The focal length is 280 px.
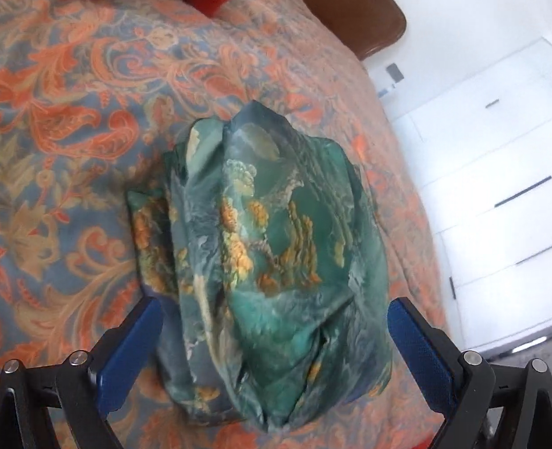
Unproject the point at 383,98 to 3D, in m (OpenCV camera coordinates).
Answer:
(0.900, -1.050, 2.005)

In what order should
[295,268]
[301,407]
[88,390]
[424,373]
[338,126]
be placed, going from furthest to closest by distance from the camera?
1. [338,126]
2. [295,268]
3. [301,407]
4. [424,373]
5. [88,390]

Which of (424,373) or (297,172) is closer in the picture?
(424,373)

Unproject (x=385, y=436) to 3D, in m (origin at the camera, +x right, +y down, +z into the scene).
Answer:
(0.174, 0.337, 0.314)

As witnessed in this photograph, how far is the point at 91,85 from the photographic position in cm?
18.2

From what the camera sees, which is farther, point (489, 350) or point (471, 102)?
point (471, 102)

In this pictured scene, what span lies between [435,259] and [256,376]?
85.9 cm

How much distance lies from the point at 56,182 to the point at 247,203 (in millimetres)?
136

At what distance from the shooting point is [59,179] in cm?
14.4

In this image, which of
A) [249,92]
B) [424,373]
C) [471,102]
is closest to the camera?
[424,373]

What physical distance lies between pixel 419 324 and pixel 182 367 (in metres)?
0.158

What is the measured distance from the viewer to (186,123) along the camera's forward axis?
26.3 centimetres

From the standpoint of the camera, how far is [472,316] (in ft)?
4.199

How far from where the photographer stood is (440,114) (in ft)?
6.095

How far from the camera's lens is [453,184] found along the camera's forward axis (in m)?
1.633

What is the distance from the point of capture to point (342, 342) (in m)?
0.151

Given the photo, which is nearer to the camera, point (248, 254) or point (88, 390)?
point (88, 390)

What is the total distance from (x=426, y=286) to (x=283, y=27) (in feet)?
2.845

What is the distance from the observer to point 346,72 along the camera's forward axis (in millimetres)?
1051

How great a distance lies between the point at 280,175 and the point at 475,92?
7.924 ft

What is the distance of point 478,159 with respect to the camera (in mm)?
1505

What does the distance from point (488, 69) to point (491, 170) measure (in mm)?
996

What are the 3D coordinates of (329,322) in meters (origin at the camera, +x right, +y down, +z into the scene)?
(0.029, 0.054, 0.142)
